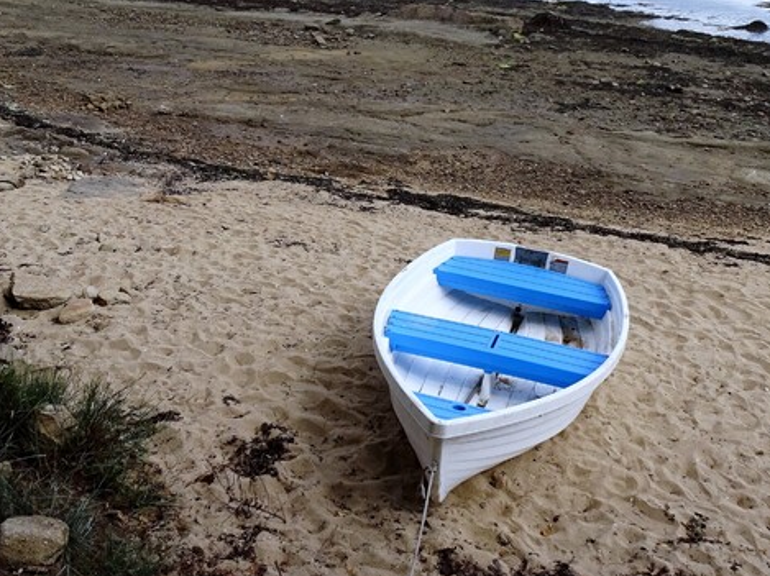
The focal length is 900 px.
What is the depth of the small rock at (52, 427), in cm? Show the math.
Opposite edges: (54, 404), (54, 445)
True size ≈ 21.4 cm
Size in pixels = 445 − 404 = 41 px
Depth = focal length × true size / size in pixels = 900 × 21.4 / 41 = 469.8 cm
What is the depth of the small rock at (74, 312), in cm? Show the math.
Opposite edges: (53, 318), (93, 302)
True size ≈ 32.1 cm
Size in pixels = √((93 − 53)² + (318 − 302)²) = 43 px
Depth = focal length × true size / size in pixels = 900 × 32.1 / 43 = 671.9 cm
